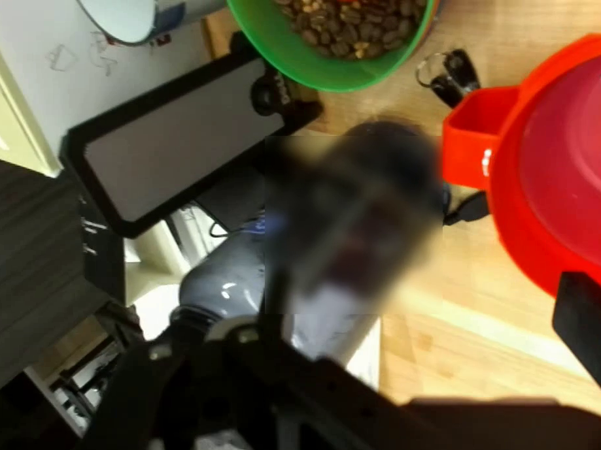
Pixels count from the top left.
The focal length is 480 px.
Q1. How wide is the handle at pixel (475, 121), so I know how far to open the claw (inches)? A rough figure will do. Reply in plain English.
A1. The real width of the handle at pixel (475, 121) is roughly 1 inch.

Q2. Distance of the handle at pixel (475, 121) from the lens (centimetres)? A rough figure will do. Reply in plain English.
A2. The handle at pixel (475, 121) appears at a camera distance of 24 centimetres.

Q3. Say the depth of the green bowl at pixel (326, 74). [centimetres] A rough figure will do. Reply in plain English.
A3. In this image, the depth of the green bowl at pixel (326, 74) is roughly 26 centimetres.

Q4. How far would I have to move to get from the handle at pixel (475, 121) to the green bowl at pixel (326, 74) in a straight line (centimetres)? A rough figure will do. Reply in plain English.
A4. The real-world distance between the handle at pixel (475, 121) and the green bowl at pixel (326, 74) is approximately 8 centimetres.

